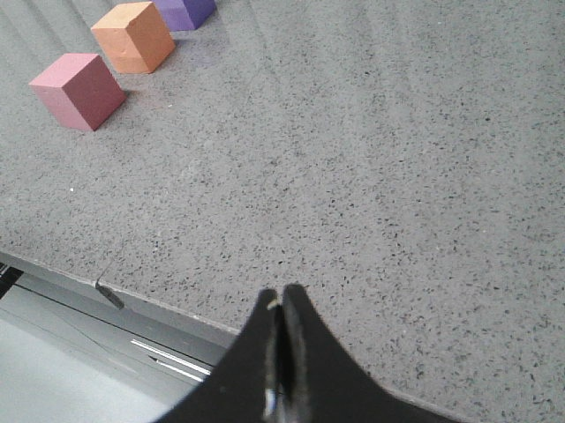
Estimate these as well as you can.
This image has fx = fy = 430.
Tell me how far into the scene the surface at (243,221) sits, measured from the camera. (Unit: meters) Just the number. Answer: 0.332
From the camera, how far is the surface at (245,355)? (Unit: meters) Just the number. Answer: 0.080
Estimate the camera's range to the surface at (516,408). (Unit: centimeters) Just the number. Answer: 20.6
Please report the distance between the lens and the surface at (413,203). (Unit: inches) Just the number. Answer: 11.8
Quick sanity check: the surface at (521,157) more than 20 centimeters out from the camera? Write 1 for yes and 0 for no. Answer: 1
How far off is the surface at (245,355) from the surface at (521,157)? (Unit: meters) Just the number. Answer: 0.286
